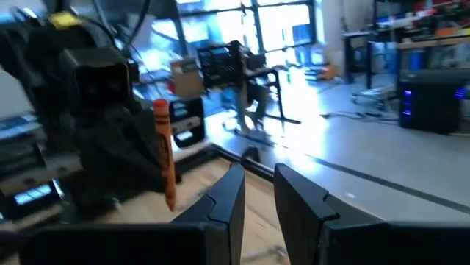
Straight-line range from the fingertips to the orange crayon at (160,105): 3.0 in.
